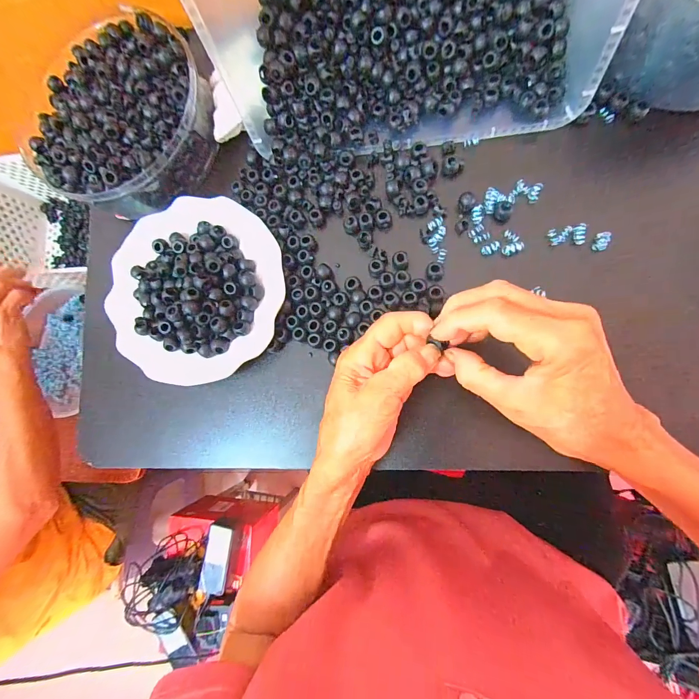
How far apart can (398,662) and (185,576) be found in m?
0.690

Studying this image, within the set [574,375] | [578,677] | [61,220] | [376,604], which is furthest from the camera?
[61,220]

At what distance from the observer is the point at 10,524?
43.7cm

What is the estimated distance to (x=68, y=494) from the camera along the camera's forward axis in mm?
669

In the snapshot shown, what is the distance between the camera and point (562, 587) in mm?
304

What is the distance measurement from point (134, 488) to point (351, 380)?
832mm

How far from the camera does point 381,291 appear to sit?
30.5 cm

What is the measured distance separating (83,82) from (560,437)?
1.683 feet

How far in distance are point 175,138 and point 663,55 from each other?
40.4 centimetres

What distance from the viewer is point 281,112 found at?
1.044 feet

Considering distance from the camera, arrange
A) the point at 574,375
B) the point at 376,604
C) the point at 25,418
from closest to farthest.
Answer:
the point at 574,375
the point at 376,604
the point at 25,418

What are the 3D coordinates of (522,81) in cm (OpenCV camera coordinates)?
(15.2, -23.5, 29.5)

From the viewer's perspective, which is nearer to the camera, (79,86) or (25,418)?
(79,86)

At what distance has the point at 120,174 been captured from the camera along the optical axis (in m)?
0.315

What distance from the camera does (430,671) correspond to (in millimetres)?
197

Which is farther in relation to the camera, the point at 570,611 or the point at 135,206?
the point at 135,206

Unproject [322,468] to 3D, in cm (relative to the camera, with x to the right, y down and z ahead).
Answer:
(-2.0, 8.5, 24.2)

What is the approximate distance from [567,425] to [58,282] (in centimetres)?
84.1

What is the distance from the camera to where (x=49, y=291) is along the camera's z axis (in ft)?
2.068

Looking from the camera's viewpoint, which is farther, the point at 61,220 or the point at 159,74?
the point at 61,220

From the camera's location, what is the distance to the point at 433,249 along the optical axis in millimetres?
308

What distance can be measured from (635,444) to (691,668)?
2.171 ft

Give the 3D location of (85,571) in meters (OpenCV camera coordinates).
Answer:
(-0.537, 0.452, 0.686)
